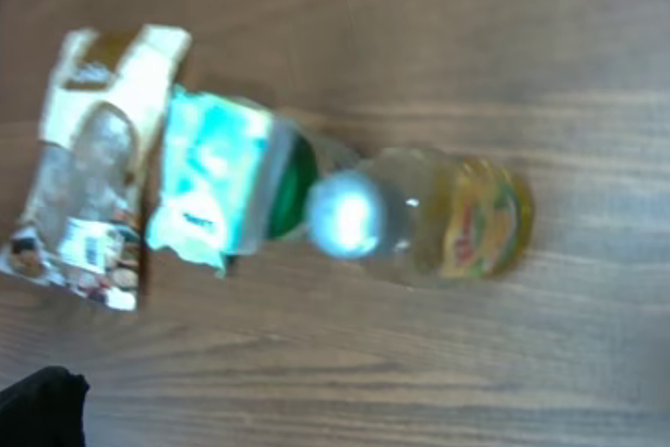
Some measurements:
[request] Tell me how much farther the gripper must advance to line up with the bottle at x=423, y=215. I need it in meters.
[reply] 0.130
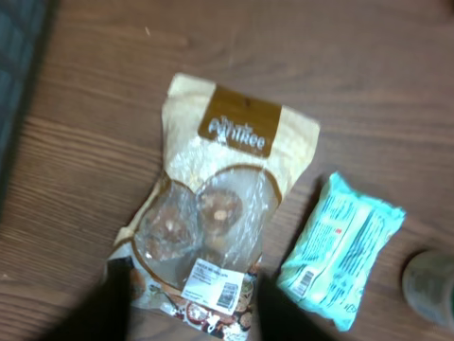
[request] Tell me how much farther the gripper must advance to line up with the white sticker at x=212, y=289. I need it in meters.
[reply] 0.124
